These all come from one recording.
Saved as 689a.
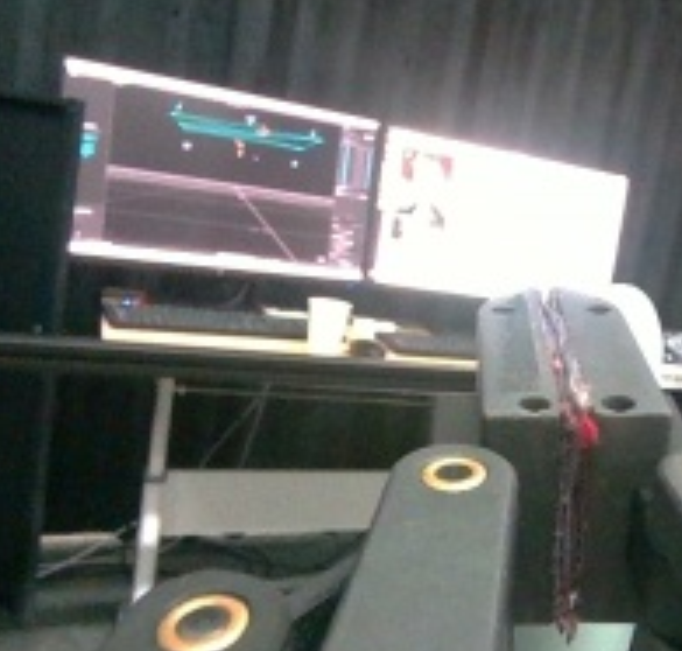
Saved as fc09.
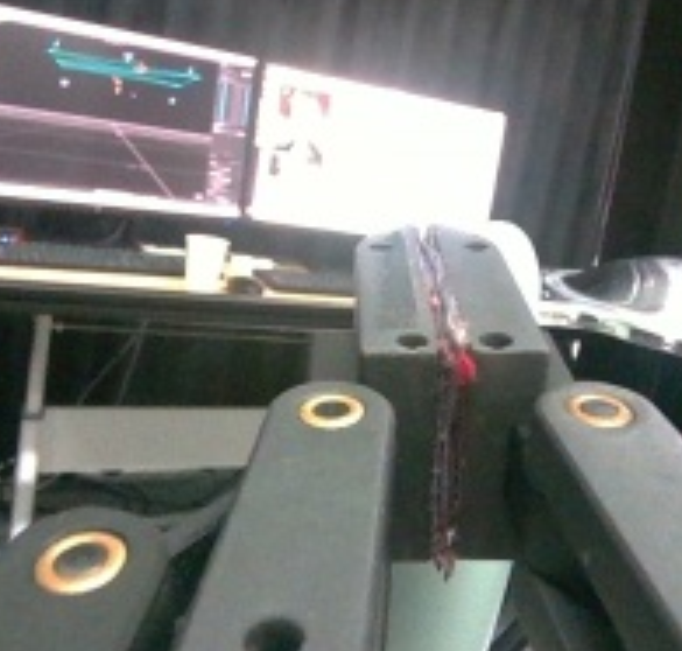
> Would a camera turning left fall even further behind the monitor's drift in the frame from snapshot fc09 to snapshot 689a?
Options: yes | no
yes
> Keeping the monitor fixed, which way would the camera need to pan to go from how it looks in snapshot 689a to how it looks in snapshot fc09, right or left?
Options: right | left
right
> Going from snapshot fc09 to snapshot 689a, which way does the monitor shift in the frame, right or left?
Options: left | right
right
